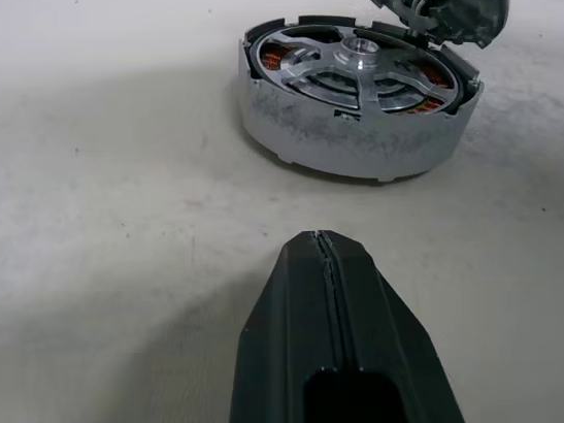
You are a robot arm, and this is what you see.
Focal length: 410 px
I want to know how far the surface at (x=366, y=29) is from the camera. (in centimetres) Leave out the unit. 17.2
I want to know how far the spoked rotor @ (x=357, y=55) is from the camera. (in centimetres) Leave out the unit. 15.3
I want to know how far the surface at (x=135, y=119) is from the camera. (in centimetres) Leave out the unit. 16.0
I want to know how far the surface at (x=70, y=304) is from the camera. (in centimetres) Leave out the unit. 9.7
I want to know how far the surface at (x=166, y=139) is from the camera. (in centimetres) Leave out the unit. 15.1
I want to know how far the surface at (x=442, y=96) is from the camera. (in centimetres) Leave out the unit. 14.2
The surface at (x=541, y=171) is how far from the camera in centimetres? Leave out the unit. 15.4
The surface at (x=70, y=304) to the spoked rotor @ (x=357, y=55), how far in centimetres? Leave out the unit. 12.7
